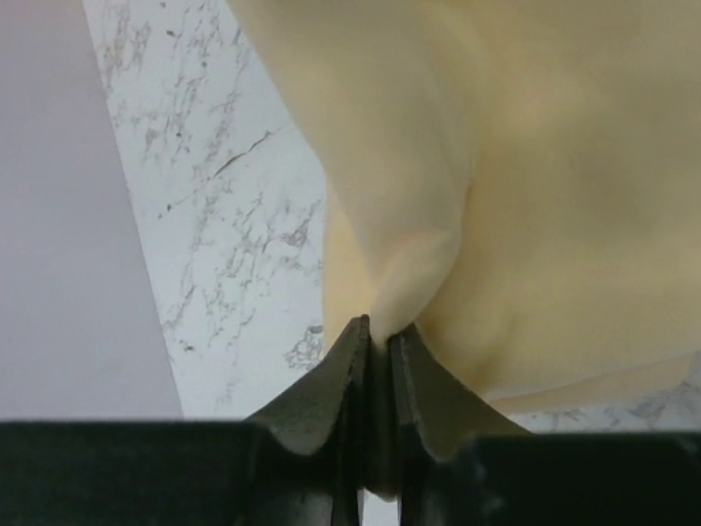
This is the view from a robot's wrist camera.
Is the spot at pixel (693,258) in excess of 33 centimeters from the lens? No.
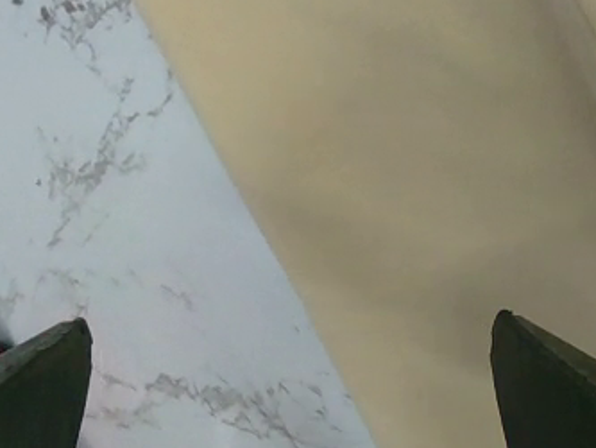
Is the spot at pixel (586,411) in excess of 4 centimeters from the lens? Yes.
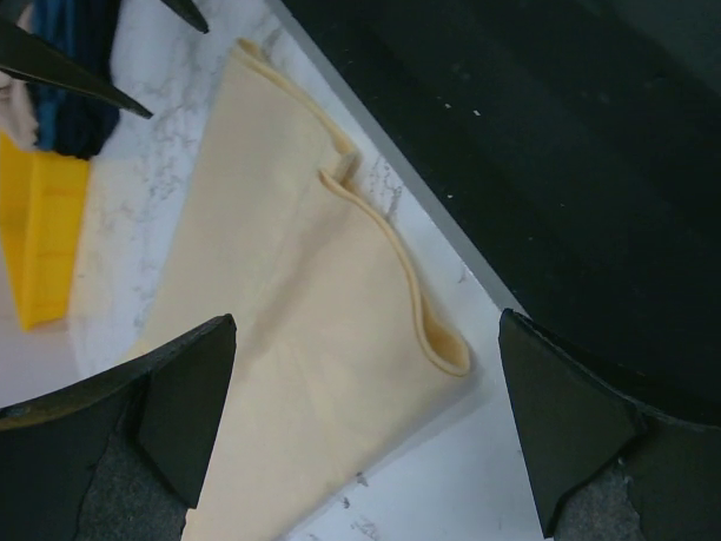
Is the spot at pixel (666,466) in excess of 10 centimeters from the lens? No.
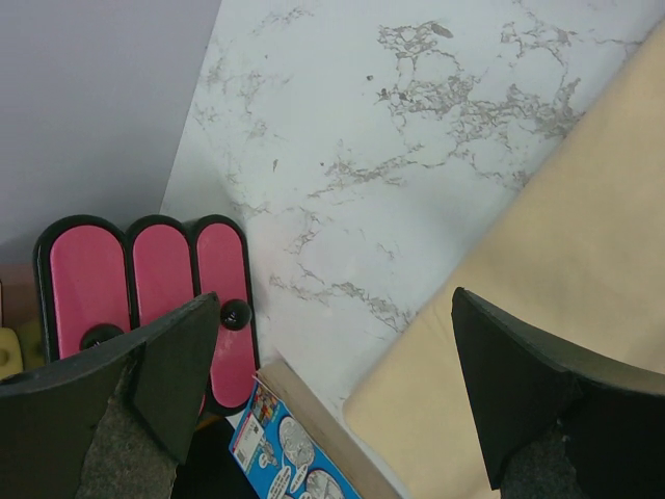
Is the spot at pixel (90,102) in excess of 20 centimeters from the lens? Yes.
